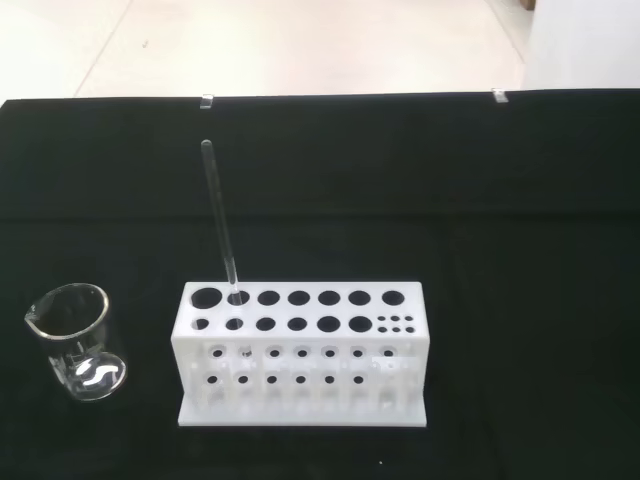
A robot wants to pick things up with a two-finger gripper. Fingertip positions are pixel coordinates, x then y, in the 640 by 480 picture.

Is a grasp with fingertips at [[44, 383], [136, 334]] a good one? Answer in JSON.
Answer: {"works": false, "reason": "slips"}

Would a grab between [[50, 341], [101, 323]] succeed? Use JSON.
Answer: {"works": false, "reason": "too_narrow"}

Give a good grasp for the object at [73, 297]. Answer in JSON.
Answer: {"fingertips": [[25, 352], [124, 313]]}

